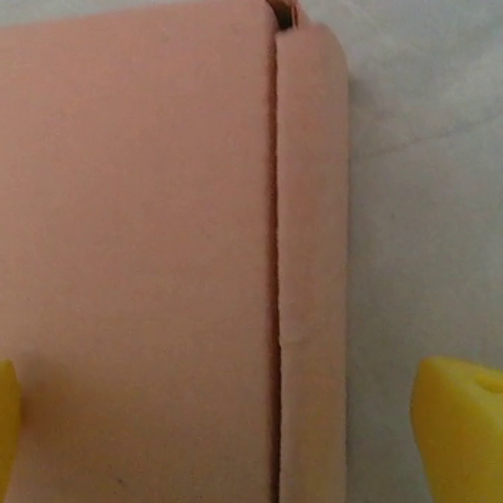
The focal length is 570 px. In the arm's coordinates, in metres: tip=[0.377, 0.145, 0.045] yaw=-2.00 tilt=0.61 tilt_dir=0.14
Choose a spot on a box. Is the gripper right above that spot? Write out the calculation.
Box: pixel (42, 218)
Going straight down, the gripper lands at: (215, 389)
Gap right in the image ≈ -0.028 m
Gap up in the image ≈ 0.029 m
Image right, in the arm's axes = (cos(yaw), sin(yaw)) = (cos(-2.00), sin(-2.00)) = (-0.416, -0.909)
Image up, in the arm's axes = (-sin(yaw), cos(yaw)) = (0.909, -0.416)
Move = gap right · image right + gap up · image up = -0.028 · (-0.416, -0.909) + 0.029 · (0.909, -0.416) = (0.038, 0.013) m
New position = tip + move = (0.377, 0.145) + (0.038, 0.013) = (0.415, 0.158) m
Distance to move = √(0.038² + 0.013²) = 0.040 m
Lined up (within 0.02 m)? 0.040 ≥ 0.02, so no
